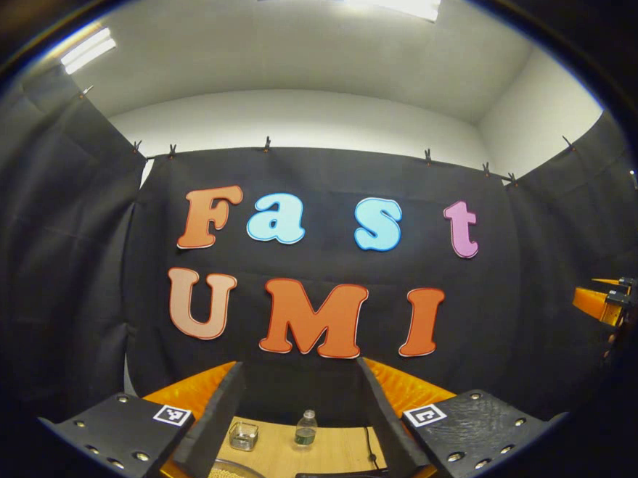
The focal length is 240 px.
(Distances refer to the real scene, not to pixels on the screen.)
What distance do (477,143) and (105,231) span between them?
8.253 ft

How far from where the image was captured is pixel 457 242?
0.796m

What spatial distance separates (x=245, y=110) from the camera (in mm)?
1481

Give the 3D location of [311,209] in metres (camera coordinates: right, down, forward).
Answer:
(-0.025, -0.120, 0.818)

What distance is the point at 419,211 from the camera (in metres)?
0.824

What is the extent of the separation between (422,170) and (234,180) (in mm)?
800

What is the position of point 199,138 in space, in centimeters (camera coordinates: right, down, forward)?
(-85.8, -85.4, 139.7)

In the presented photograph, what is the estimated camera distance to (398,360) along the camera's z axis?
654mm

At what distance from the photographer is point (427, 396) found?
0.262 ft

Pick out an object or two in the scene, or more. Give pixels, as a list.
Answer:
- small bottle (305, 427)
- wooden bench (334, 447)
- glass cup (244, 436)

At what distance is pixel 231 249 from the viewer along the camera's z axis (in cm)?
76.8

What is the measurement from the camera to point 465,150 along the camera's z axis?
1.443 meters

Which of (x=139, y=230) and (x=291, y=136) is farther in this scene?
(x=291, y=136)

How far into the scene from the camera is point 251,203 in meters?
0.825

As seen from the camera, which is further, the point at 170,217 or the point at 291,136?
the point at 291,136

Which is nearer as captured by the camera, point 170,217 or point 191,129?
point 170,217

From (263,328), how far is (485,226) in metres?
1.007

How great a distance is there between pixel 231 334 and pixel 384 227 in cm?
68.4
